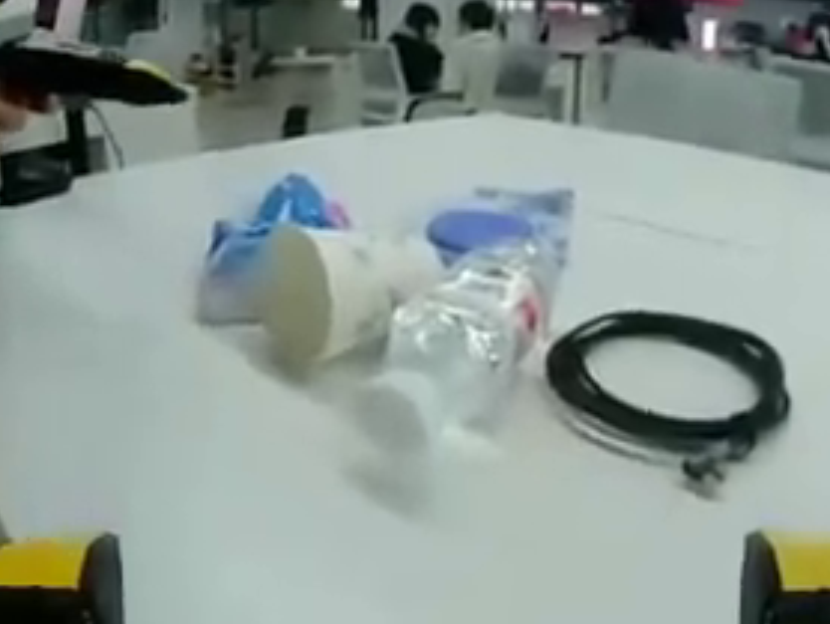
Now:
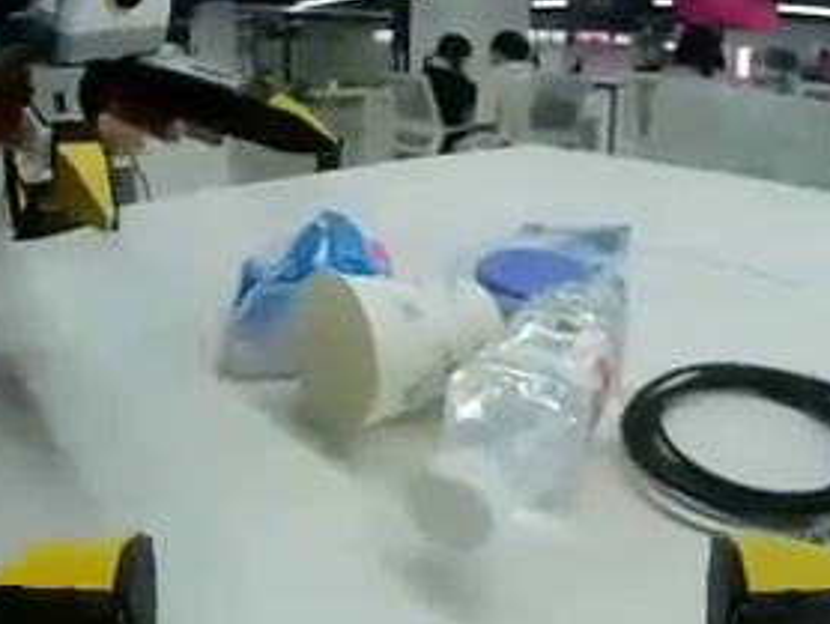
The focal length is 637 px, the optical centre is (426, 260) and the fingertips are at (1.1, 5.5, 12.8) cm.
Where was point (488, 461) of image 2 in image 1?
[422, 383]
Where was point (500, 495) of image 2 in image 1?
[433, 413]
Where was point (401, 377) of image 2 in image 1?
[352, 316]
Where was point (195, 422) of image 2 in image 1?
[172, 364]
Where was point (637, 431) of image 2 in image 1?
[561, 368]
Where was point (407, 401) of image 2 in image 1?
[357, 337]
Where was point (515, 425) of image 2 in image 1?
[447, 355]
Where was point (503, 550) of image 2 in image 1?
[437, 462]
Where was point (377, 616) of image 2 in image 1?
[329, 514]
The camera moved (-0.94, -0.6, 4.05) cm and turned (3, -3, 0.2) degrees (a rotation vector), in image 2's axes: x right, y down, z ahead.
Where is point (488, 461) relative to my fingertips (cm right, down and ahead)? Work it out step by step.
Same point in image 1: (422, 383)
Lens distortion: too large to triangulate
Depth ≈ 19.9 cm
Right of the camera ≈ 2.0 cm
Down from the camera ≈ 6.5 cm
From the fingertips = (right, down, depth) − fingertips = (2.0, 6.5, 19.9) − (1.1, 5.5, 12.8) = (0.9, 1.0, 7.1) cm
Is that point where the fingertips would close? no
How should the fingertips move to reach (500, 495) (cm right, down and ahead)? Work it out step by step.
Same point in image 1: (433, 413)
Lens distortion: too large to triangulate
Depth ≈ 18.9 cm
Right of the camera ≈ 2.3 cm
Down from the camera ≈ 7.4 cm
From the fingertips = (right, down, depth) − fingertips = (2.3, 7.4, 18.9) − (1.1, 5.5, 12.8) = (1.2, 1.9, 6.1) cm
Is that point where the fingertips would close? no
